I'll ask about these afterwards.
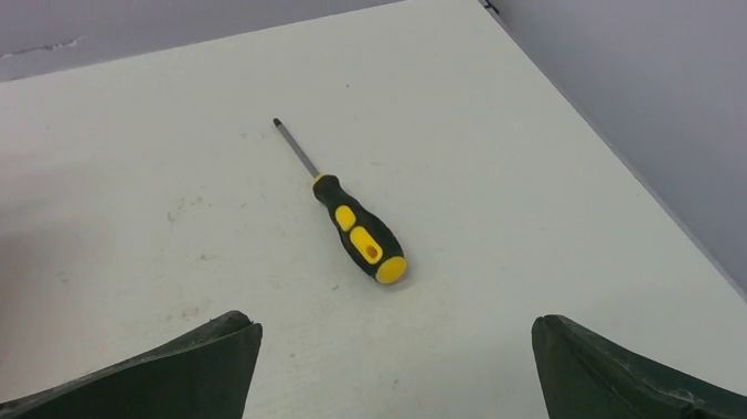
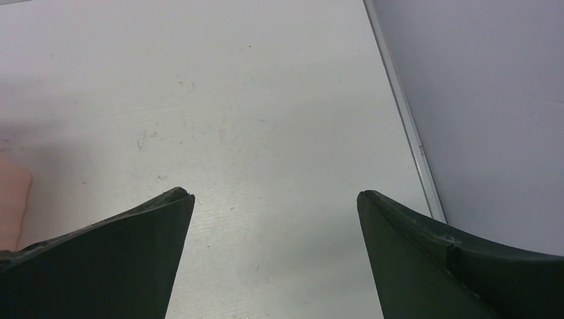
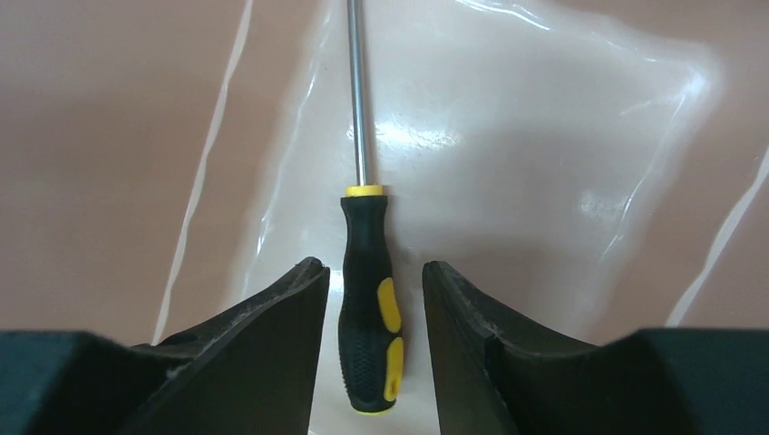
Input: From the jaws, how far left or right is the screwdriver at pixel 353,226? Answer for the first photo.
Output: 2.8 centimeters to the left
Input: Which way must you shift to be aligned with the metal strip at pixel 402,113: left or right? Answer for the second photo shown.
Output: right
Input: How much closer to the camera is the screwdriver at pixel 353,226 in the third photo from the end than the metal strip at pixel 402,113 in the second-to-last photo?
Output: 8.1 centimeters
